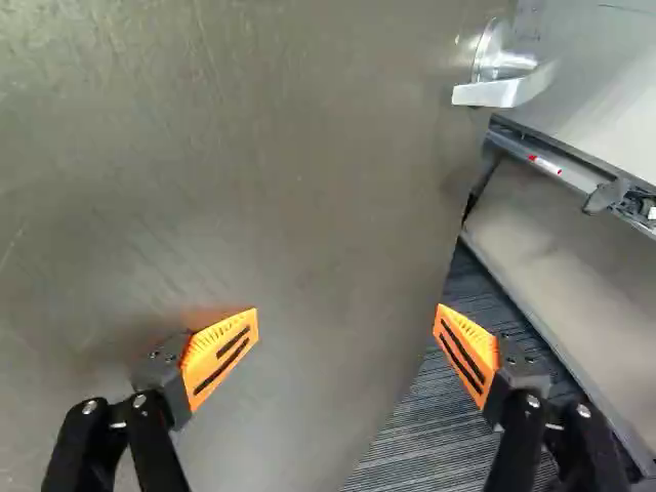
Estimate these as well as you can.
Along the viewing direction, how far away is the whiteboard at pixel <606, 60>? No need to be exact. 55 cm.
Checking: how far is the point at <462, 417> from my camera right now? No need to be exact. 86 cm.
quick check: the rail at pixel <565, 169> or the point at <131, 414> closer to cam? The point at <131, 414>.
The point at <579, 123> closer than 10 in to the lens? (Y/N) N.
